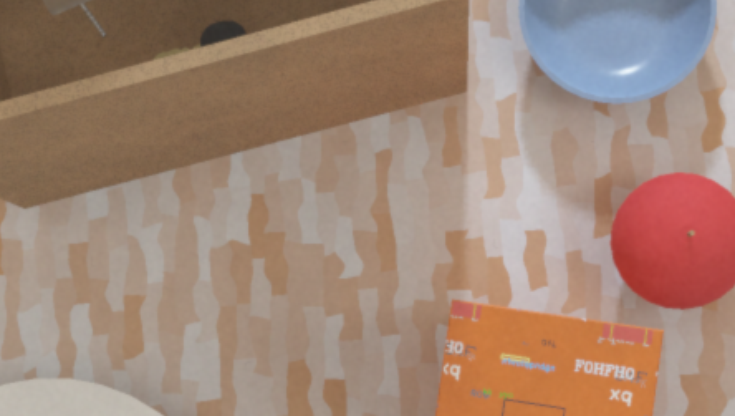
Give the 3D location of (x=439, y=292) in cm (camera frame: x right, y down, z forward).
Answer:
(4.0, 4.7, 87.4)

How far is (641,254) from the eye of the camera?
31.98 inches

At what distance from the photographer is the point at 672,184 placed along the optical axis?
2.685ft

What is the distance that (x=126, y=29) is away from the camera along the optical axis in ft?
2.95

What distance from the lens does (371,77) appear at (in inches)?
30.82

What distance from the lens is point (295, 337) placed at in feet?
2.87

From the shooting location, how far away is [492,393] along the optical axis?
27.65 inches

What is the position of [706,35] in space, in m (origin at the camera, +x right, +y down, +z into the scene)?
(0.180, -0.091, 0.852)

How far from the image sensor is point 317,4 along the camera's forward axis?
894mm

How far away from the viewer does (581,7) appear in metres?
0.88

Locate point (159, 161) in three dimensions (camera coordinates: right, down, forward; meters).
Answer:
(-0.113, -0.025, 0.857)

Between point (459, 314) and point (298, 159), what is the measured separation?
210 mm

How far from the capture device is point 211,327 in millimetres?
879
